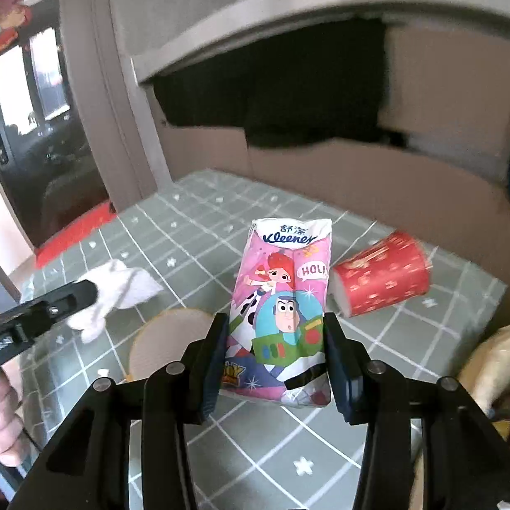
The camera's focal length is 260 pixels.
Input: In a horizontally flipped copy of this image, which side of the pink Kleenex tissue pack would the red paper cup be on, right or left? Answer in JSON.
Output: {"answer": "left"}
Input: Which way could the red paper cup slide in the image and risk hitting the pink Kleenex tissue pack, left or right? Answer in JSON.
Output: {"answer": "left"}
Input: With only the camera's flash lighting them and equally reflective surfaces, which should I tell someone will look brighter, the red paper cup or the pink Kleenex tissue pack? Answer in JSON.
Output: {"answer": "the pink Kleenex tissue pack"}
